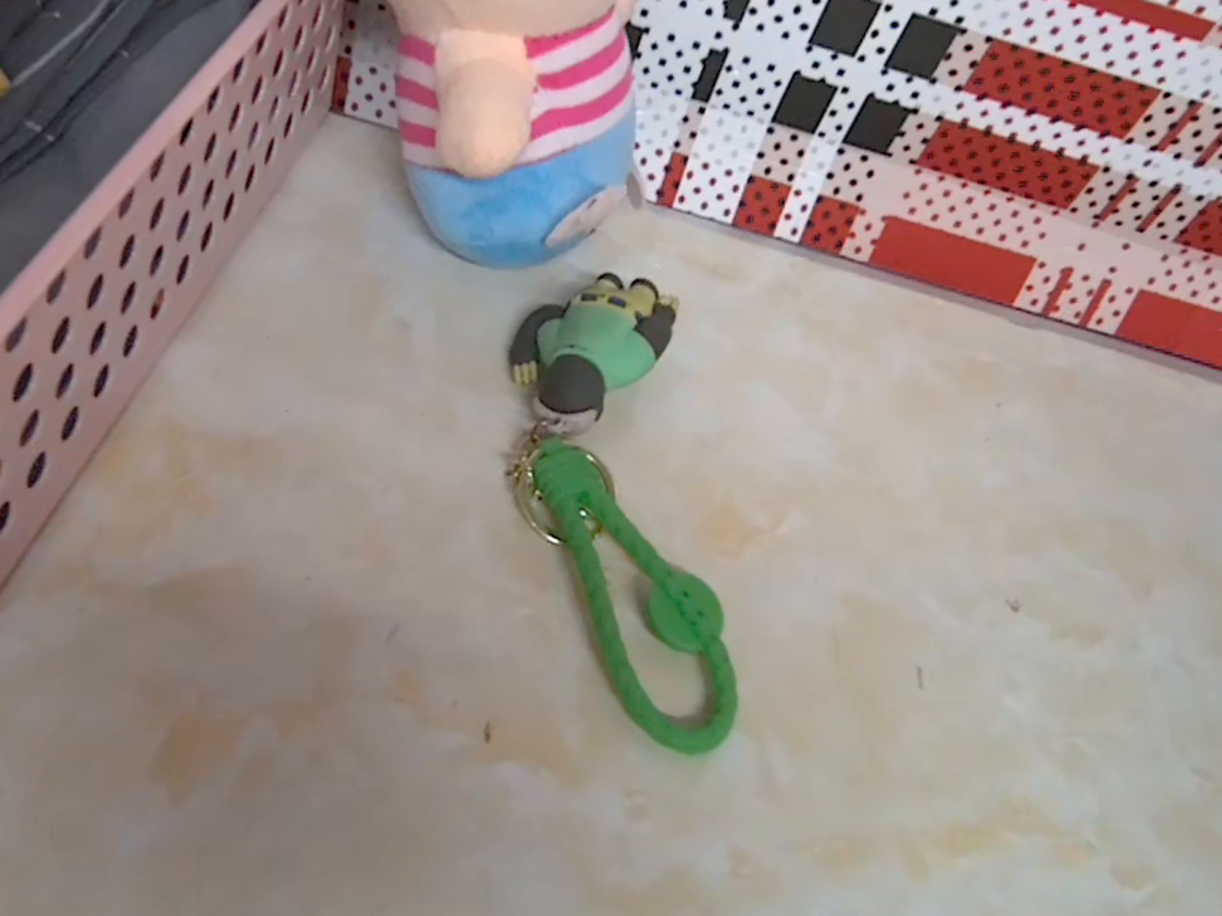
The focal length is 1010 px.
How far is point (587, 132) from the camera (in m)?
0.309
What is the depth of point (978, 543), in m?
0.329
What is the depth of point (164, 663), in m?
0.246
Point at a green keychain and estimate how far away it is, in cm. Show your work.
Pixel: (588, 346)
Edges: (577, 296), (646, 733)
Span in the image = sqrt((646 - 577)^2 + (733 - 296)^2) = 442 px
Real span ≈ 12.9 cm
Depth = focal length * real span / span in the image = 1010 * 12.9 / 442 = 29.5 cm
